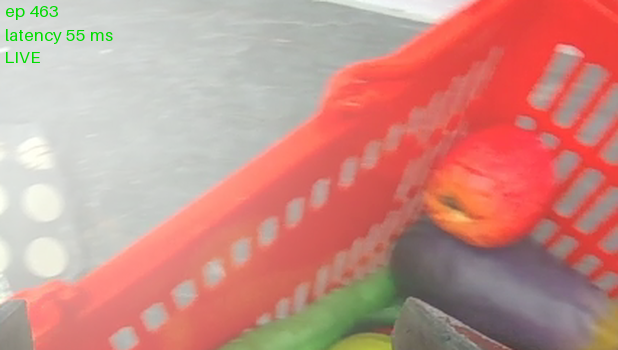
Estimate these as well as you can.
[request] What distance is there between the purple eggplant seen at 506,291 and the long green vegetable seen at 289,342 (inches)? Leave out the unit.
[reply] 5.3
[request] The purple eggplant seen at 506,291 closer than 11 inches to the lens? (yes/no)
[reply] No.
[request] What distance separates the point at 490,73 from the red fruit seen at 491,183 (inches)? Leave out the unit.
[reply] 2.2
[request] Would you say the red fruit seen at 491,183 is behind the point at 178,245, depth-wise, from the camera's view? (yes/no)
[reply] Yes.
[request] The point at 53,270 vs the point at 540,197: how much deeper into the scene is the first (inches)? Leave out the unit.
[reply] 2.6
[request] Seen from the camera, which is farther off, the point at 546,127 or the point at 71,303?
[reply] point at 546,127
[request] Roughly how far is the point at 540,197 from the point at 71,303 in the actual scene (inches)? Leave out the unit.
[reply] 10.1
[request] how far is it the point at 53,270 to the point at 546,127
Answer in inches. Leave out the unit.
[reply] 12.9
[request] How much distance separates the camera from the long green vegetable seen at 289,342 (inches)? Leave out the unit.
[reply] 13.3
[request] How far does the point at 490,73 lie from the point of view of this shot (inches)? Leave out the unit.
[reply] 13.6
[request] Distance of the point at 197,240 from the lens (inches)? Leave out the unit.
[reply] 9.2
